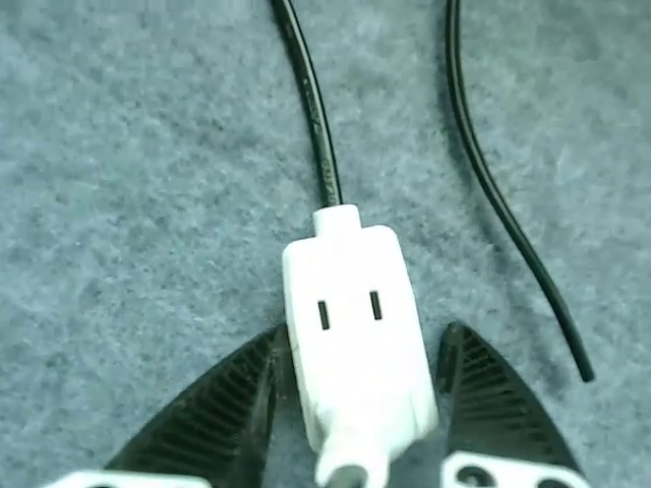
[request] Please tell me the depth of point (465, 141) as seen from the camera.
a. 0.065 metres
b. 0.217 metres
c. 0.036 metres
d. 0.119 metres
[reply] d
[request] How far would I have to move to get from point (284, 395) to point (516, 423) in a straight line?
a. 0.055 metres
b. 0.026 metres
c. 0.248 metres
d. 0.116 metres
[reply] a
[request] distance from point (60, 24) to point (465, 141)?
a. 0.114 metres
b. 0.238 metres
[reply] a
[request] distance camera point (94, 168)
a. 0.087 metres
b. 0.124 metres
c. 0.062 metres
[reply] b
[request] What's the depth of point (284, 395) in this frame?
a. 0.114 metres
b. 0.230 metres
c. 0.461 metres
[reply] a
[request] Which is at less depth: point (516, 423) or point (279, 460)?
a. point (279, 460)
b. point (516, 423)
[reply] b
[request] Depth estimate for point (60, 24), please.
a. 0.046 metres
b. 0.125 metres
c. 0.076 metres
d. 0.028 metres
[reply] b
